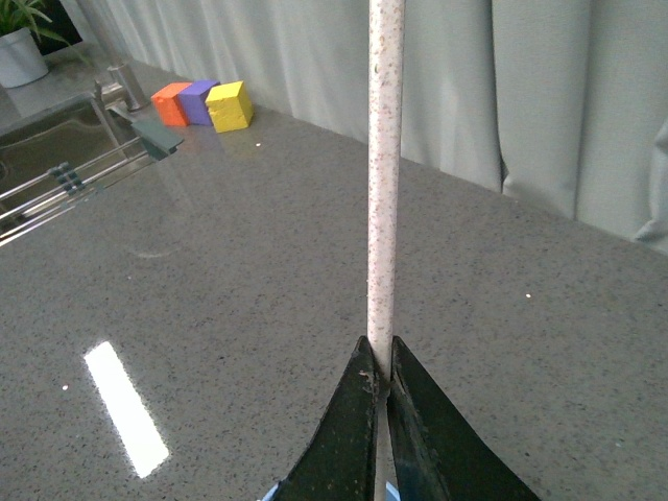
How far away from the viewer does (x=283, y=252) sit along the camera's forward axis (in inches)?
18.61

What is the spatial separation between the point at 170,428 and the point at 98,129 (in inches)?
32.65

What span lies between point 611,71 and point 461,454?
38.7cm

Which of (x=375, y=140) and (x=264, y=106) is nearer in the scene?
(x=375, y=140)

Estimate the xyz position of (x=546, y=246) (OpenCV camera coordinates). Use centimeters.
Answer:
(20.7, -0.8, 40.4)

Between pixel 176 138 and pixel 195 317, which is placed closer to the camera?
pixel 195 317

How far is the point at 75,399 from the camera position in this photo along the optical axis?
383 millimetres

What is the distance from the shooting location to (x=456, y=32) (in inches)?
15.37

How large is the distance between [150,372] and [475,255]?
1.091ft

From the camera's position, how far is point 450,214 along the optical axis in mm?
466

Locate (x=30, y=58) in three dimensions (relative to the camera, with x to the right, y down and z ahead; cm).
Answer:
(-88.7, -57.4, 120.2)

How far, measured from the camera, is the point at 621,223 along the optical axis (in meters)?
0.399

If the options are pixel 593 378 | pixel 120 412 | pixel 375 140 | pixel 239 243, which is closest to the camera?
pixel 375 140

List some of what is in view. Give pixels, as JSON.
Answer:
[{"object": "metal sink", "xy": [52, 146]}]

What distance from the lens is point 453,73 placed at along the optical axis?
43.0cm

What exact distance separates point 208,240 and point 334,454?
484 millimetres

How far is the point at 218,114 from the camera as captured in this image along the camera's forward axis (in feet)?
2.373

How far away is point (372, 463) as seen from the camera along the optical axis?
0.063 metres
